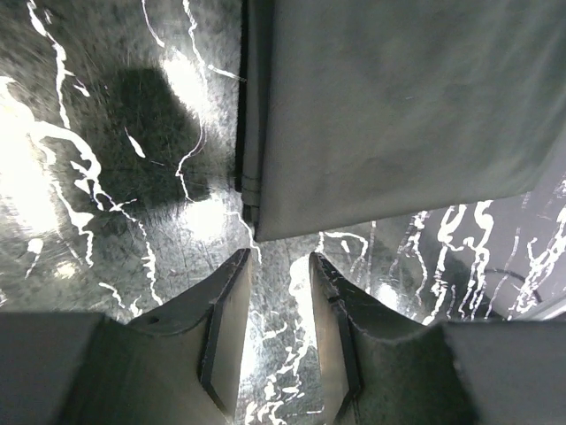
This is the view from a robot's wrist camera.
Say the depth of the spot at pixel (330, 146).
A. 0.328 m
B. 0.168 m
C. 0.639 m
B
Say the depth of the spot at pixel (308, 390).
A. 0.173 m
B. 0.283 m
B
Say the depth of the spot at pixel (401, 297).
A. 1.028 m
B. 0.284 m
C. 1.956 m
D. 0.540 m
B
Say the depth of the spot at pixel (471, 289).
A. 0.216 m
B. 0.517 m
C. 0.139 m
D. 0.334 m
D
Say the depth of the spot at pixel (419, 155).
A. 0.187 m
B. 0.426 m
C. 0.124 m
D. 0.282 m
A
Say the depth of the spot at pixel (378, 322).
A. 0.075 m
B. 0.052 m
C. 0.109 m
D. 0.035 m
A
